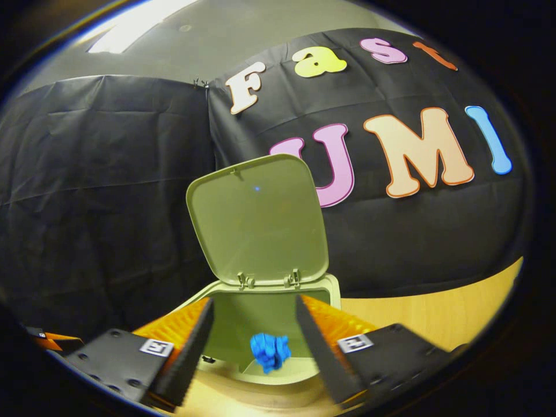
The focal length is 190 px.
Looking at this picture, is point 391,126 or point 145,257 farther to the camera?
point 145,257

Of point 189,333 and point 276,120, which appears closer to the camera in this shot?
point 189,333

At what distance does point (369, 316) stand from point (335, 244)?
347 mm

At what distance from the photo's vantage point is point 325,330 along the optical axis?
8.2 centimetres

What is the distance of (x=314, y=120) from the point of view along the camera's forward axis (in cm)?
70.5

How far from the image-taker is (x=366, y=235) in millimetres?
636

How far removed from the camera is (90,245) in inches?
21.87

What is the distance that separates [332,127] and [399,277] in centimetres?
68.3

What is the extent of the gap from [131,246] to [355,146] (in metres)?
1.113

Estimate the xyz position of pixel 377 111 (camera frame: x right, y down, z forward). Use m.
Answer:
(0.387, -0.418, 0.561)

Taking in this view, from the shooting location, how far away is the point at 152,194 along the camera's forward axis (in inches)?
31.34

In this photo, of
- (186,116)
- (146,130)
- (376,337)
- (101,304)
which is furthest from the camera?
(186,116)

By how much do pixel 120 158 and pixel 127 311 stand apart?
932 mm

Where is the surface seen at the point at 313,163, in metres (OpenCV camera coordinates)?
(0.142, -0.205, 0.733)

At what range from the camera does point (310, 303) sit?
4.86 inches

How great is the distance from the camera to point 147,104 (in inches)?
30.45

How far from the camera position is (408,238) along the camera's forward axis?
54.7 cm
